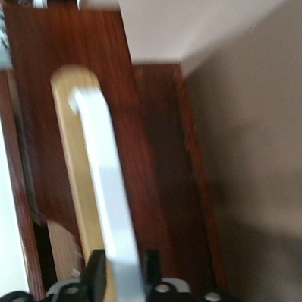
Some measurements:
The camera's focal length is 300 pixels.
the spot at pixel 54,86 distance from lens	0.174m.
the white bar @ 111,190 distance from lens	0.148m.
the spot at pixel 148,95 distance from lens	0.345m.
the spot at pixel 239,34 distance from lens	0.260m.
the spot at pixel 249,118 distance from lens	0.268m.
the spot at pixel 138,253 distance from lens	0.175m.
